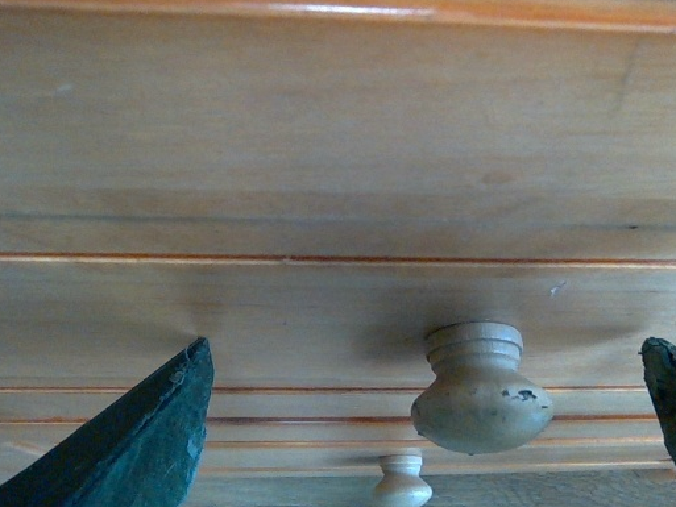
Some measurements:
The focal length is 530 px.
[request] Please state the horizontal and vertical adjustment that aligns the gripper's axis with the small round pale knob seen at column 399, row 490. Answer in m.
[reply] 0.002 meters to the right, then 0.132 meters down
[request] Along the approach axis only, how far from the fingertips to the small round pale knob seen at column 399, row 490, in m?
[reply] 0.058 meters
